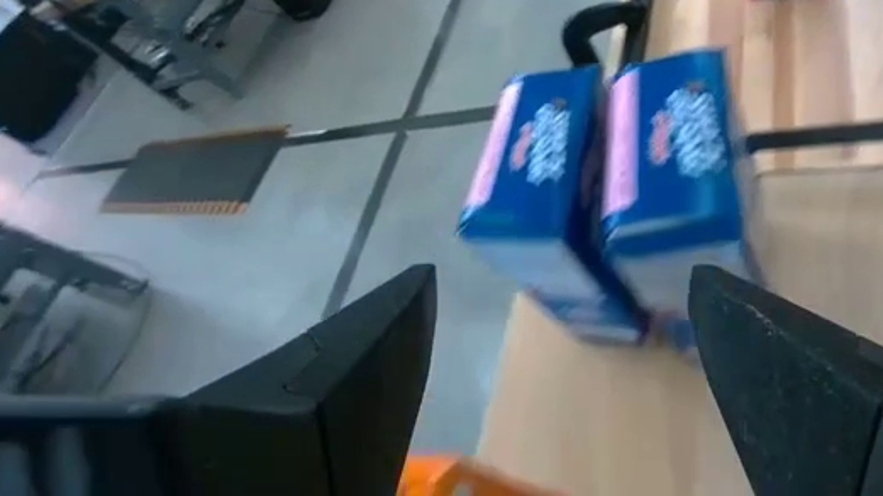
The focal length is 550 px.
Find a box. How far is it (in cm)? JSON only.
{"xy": [529, 219], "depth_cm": 18.0}
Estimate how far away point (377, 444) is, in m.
0.074
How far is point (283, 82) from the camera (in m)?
3.082
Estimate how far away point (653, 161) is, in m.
0.164
